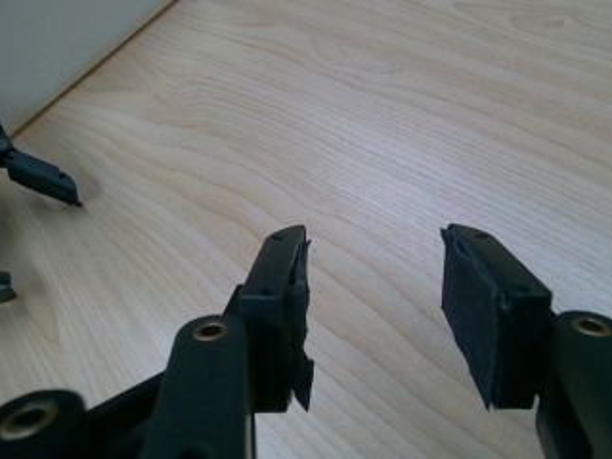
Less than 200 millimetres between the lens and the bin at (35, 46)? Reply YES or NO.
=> NO
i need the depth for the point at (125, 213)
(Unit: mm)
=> Around 256 millimetres.
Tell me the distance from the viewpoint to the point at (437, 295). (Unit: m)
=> It's about 0.165 metres away.
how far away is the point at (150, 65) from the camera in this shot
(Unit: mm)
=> The camera is 334 millimetres from the point at (150, 65).
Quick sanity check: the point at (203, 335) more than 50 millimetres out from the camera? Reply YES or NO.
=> YES
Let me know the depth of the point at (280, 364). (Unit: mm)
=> I'd say 75 millimetres.
